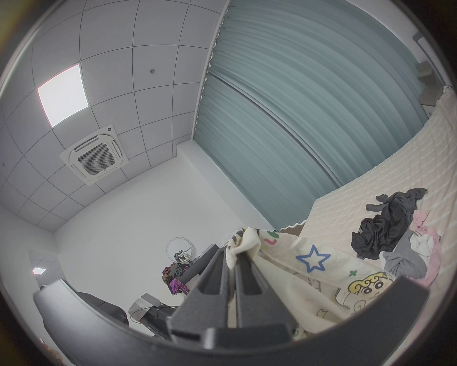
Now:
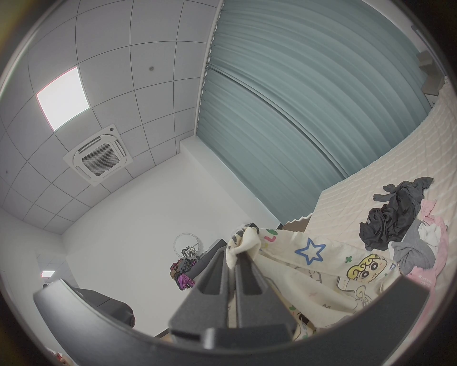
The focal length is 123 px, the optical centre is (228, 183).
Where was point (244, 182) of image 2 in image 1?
[239, 188]
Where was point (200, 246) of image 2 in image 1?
[193, 251]
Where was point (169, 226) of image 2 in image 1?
[162, 230]
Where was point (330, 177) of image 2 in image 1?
[325, 186]
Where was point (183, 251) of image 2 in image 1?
[176, 255]
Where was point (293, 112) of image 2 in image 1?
[289, 121]
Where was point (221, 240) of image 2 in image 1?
[215, 246]
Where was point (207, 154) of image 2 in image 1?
[203, 158]
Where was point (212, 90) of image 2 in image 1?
[211, 95]
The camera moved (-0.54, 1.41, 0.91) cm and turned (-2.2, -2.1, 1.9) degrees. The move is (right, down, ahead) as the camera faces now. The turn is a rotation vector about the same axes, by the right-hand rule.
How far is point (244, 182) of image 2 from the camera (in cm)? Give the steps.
In image 1: (239, 188)
Lens distortion: small
Corrected for the turn = (239, 188) rotated by (2.2, 2.1, -1.9) degrees = (244, 183)
Disparity in y = 183 - 182 = 1 px, too small to triangulate
Depth ~ 258.0 cm
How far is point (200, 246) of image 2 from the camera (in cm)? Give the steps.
In image 1: (193, 251)
Lens distortion: too large to triangulate
Depth ~ 213.7 cm
